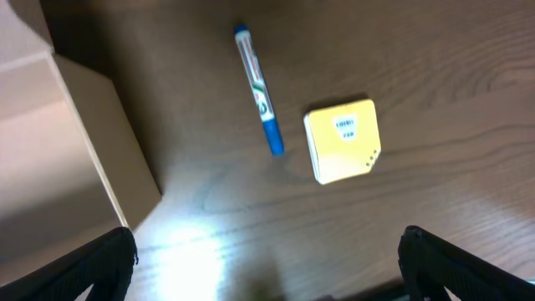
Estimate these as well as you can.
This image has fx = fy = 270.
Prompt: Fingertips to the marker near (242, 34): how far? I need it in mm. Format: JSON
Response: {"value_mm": 234}

